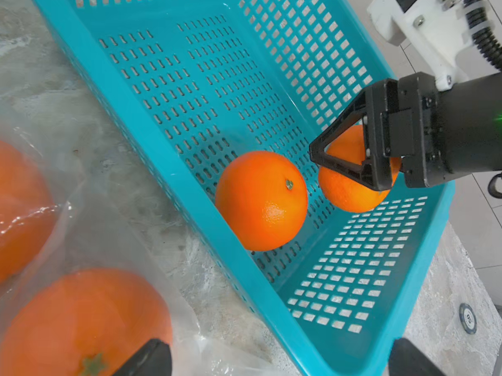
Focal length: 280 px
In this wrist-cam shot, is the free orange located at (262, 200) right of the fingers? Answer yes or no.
no
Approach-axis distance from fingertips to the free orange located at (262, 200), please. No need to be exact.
4 in
